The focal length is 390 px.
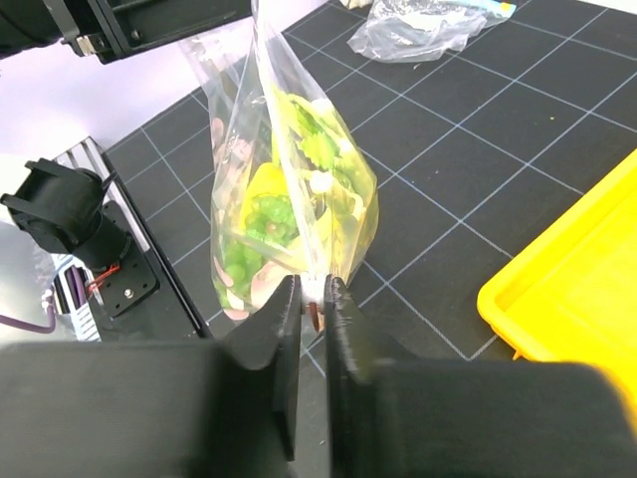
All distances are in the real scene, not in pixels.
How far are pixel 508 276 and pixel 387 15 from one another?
1.696 feet

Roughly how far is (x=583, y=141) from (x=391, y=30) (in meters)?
0.344

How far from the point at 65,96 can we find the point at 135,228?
0.298m

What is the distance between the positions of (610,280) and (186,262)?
0.458 meters

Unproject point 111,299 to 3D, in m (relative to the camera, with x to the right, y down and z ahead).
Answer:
(-0.260, 0.076, 0.484)

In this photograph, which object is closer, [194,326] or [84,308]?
[194,326]

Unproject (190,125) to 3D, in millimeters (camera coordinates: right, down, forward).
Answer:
(-218, -189, 653)

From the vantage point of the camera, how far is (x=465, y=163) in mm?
465

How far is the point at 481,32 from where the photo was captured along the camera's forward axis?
58.7 centimetres

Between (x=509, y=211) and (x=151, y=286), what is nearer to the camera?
(x=509, y=211)

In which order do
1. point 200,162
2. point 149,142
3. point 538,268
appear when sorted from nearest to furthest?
point 538,268, point 200,162, point 149,142

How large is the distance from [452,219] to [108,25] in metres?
0.354

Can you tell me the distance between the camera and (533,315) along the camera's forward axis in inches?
13.90

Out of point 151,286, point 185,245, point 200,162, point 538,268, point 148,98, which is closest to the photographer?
point 538,268

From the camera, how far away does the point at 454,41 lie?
55.0 centimetres

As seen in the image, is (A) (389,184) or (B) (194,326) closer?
(B) (194,326)

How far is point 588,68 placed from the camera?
0.495 m

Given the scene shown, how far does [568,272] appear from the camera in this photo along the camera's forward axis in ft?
1.198

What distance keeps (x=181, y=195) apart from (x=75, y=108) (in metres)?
0.293

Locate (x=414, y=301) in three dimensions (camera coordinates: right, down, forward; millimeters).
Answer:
(95, 63, 391)

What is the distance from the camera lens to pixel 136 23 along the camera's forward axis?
226mm

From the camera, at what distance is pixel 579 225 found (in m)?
0.344

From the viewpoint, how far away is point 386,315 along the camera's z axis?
1.283ft
